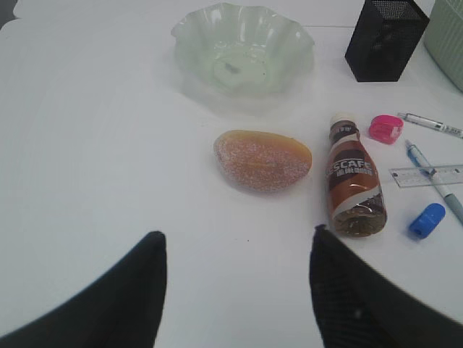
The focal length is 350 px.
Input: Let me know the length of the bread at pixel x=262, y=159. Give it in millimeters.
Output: About 113 mm.
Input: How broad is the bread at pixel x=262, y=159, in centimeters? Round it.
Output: About 7 cm.
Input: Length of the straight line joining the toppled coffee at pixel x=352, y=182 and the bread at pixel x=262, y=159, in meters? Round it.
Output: About 0.10 m.
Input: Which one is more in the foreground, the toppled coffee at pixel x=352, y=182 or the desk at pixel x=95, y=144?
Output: The toppled coffee.
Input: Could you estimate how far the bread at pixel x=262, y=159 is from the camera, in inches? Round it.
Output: About 15 in.
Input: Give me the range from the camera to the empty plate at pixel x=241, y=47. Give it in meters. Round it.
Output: About 0.61 m.
